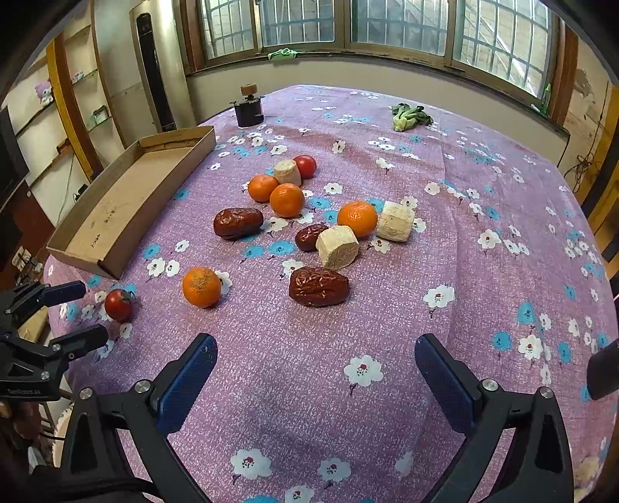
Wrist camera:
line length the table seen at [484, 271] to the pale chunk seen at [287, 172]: 0.230 metres
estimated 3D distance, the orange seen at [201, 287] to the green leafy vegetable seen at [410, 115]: 0.480 metres
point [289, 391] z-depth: 0.141 metres
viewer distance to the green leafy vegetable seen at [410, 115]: 0.385 metres
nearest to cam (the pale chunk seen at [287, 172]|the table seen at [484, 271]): the table
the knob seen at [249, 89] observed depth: 0.371 metres
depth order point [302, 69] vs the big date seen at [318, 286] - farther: point [302, 69]
